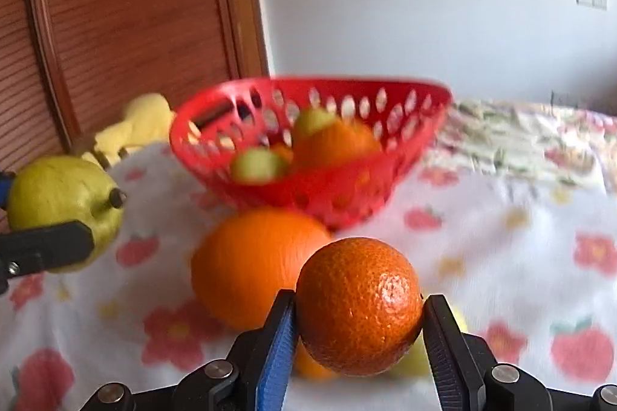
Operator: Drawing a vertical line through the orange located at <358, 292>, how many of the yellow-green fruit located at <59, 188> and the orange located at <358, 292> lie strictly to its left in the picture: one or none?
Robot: one
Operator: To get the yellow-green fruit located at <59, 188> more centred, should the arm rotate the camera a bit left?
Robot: yes
